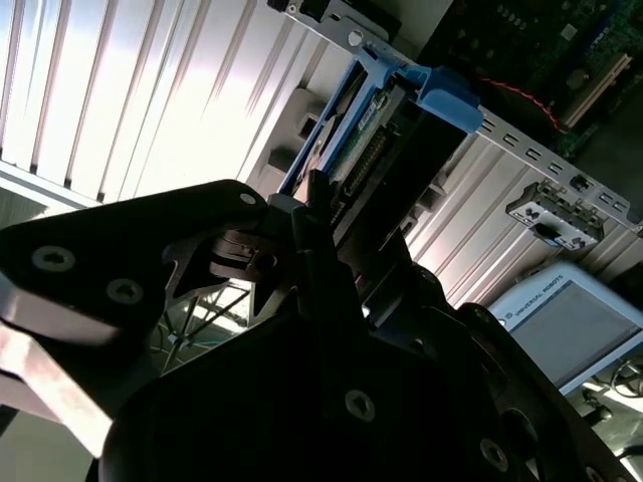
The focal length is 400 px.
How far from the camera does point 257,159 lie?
46.3cm

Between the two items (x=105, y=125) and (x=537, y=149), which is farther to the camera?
(x=105, y=125)

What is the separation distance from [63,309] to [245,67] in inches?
15.87

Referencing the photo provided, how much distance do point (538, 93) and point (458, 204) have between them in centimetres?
15.0

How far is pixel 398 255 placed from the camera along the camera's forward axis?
0.433 ft

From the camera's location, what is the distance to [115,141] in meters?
0.455

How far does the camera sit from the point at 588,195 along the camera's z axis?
303 mm

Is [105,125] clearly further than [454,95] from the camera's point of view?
Yes

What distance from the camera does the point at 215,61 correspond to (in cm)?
41.2

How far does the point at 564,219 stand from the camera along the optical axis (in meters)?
0.357

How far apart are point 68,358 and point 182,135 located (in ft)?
1.402

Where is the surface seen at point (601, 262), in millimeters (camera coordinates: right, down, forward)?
(380, 32, 531)

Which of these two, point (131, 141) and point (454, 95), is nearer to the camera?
point (454, 95)

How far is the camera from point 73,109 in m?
0.436

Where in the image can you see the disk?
[387, 132]

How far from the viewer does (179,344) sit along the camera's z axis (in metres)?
1.264

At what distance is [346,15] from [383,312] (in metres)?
0.198

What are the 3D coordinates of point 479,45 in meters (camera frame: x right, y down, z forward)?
(0.156, -0.189, 0.385)
